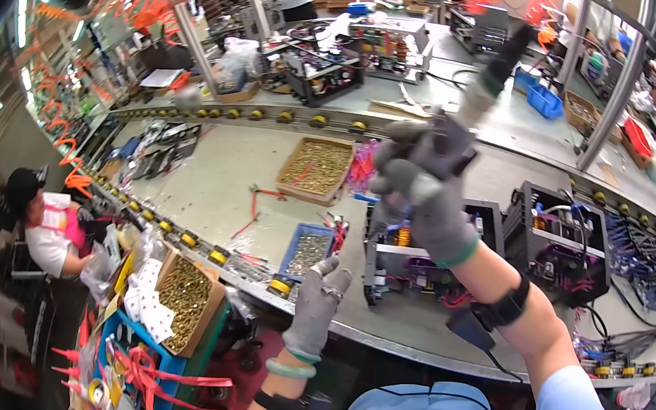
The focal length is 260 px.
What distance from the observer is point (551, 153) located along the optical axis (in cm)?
59.3

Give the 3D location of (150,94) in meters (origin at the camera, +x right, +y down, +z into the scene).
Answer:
(-1.282, -0.795, 1.416)

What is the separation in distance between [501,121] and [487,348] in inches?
30.92

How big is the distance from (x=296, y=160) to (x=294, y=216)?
190 mm

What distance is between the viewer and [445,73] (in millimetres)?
876

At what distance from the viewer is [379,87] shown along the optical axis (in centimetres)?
87.6

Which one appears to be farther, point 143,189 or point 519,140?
point 143,189

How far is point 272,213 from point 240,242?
0.128 metres

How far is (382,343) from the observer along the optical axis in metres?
0.438

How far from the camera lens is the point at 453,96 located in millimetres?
822

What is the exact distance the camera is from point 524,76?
717 millimetres

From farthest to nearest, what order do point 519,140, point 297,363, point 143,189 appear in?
point 143,189 → point 519,140 → point 297,363

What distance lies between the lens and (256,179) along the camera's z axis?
85.0 cm

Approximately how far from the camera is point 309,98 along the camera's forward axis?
0.818m

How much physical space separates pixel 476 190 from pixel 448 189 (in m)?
0.464

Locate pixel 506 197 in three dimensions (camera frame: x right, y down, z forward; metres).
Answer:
(0.442, -0.025, 0.538)

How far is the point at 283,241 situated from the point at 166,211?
1.783 feet

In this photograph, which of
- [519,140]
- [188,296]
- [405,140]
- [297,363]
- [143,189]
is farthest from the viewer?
[143,189]

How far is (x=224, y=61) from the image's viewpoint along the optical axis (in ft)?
3.763

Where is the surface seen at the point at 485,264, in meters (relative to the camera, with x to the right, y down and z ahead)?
(0.158, 0.058, 0.223)

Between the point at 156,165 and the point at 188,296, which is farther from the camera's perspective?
the point at 156,165

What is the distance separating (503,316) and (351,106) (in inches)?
30.81
